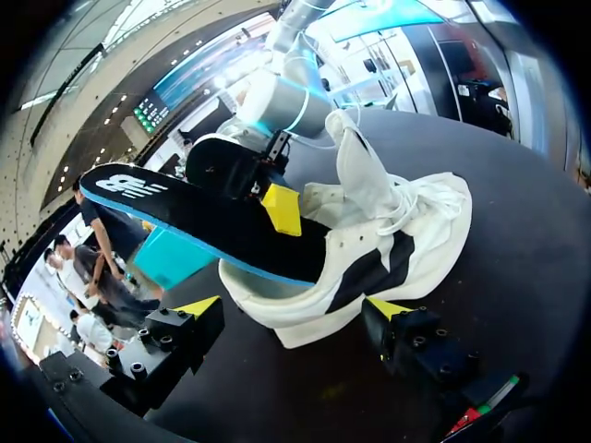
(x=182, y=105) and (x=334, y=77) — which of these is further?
(x=182, y=105)

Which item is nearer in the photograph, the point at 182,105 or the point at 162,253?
the point at 162,253

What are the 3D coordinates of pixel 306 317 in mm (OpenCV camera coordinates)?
(11, 77, 153)

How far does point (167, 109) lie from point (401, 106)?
7.280m

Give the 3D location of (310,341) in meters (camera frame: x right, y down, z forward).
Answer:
(0.019, 0.127, 0.187)

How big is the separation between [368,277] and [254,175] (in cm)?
14.7

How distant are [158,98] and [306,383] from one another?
807.6cm

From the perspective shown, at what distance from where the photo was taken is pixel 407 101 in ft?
4.509

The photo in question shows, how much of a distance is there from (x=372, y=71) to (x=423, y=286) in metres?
3.916

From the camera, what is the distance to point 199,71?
4.455 meters

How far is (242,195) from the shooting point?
20.6 centimetres

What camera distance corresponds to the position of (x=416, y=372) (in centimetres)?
4.1

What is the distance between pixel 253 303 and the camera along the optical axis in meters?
0.152

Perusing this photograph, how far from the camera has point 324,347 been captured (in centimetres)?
17.6

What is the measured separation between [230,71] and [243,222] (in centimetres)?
731.3

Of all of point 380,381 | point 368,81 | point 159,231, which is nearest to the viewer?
point 380,381

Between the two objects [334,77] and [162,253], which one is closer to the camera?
[162,253]

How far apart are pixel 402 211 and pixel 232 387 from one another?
279 millimetres

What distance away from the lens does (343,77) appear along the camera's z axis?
378.1 cm

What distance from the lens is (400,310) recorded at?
0.074m

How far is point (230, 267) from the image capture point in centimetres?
16.7

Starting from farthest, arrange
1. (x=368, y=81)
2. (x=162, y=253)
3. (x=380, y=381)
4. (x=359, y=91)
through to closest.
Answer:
(x=359, y=91) → (x=368, y=81) → (x=162, y=253) → (x=380, y=381)

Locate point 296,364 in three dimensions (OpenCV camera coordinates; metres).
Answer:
(0.004, 0.151, 0.175)
